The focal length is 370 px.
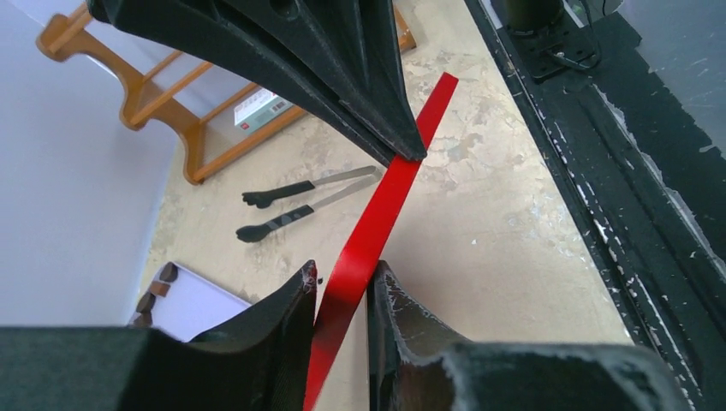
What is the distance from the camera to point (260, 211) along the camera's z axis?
59.6 centimetres

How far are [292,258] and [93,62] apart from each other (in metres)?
0.66

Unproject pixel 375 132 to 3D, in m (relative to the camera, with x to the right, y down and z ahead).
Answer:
(0.003, -0.032, 0.152)

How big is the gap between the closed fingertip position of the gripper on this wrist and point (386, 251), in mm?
297

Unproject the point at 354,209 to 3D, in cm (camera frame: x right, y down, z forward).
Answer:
(-1.8, 0.0, 49.9)

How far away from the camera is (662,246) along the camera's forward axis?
0.31 meters

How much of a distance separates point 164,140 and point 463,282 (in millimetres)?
793

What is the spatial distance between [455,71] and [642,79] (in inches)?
8.93

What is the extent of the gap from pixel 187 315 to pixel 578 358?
0.62 metres

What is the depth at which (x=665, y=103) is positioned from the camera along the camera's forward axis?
35.4 centimetres

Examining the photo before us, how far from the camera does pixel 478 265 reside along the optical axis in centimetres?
38.1

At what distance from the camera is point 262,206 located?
0.59 meters

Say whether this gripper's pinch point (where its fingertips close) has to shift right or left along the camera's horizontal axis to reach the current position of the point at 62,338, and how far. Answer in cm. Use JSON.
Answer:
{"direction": "left", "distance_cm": 2.1}

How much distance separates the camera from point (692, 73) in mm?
355

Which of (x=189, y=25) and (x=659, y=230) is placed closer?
(x=189, y=25)

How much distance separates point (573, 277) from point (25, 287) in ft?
2.39

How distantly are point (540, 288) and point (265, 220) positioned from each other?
40.5cm

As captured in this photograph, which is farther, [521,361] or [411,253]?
[411,253]

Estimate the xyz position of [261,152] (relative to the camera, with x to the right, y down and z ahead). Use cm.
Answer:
(-19.6, -10.3, 67.5)

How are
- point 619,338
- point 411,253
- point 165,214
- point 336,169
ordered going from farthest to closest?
point 165,214, point 336,169, point 411,253, point 619,338

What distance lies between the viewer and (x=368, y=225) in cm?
13.5

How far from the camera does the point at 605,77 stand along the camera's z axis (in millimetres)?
398

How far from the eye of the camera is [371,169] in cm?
51.6

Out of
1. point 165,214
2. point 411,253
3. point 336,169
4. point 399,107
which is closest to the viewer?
point 399,107

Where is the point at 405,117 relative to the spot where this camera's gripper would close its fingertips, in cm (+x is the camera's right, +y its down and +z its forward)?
(2.3, -6.4, 0.9)

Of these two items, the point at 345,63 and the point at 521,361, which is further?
the point at 345,63

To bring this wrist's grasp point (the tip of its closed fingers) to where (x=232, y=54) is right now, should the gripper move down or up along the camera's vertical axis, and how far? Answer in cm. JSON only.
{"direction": "up", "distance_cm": 8.2}
